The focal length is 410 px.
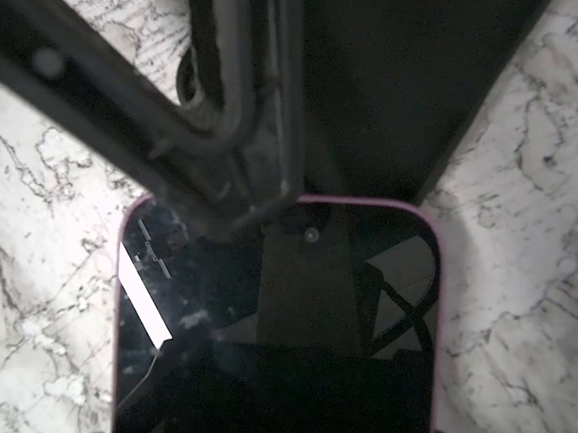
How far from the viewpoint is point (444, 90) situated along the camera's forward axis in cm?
11.4

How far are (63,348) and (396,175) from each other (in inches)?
4.10

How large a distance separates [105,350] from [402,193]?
0.092 meters

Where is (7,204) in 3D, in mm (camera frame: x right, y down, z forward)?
(-85, -3, 120)

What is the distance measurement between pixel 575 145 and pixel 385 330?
0.067m

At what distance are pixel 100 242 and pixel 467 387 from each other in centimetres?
10.7

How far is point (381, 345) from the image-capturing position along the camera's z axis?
10.4cm

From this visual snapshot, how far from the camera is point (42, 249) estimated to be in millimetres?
118

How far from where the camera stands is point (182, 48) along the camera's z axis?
122 millimetres

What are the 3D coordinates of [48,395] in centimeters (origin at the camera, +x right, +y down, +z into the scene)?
(-6.9, 4.8, 11.3)

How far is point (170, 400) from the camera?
101 mm

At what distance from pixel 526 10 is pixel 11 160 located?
15.3cm

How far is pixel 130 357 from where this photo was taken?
10.4 cm

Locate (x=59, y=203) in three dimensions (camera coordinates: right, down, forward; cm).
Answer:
(-6.9, -0.3, 11.9)

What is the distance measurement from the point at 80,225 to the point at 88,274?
14 mm

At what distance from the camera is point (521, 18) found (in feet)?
0.374

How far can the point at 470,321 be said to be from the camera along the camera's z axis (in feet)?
0.354

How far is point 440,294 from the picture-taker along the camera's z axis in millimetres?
107
